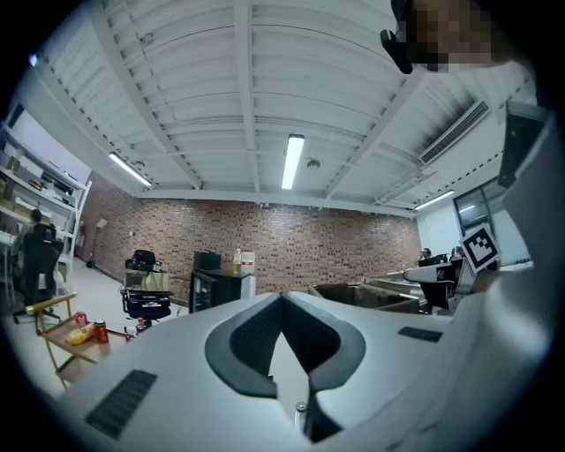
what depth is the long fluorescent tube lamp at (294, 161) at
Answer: From the viewpoint of this photo, the long fluorescent tube lamp at (294, 161) is 2.11 meters away.
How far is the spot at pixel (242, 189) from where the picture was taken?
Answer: In this image, the depth of the spot at pixel (242, 189) is roughly 3.94 meters.
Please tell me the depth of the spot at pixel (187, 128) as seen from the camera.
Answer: From the viewpoint of this photo, the spot at pixel (187, 128) is 1.82 meters away.
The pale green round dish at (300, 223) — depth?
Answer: There isn't a pale green round dish in this view.
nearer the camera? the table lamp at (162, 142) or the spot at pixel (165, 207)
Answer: I don't see the table lamp anywhere in the frame.
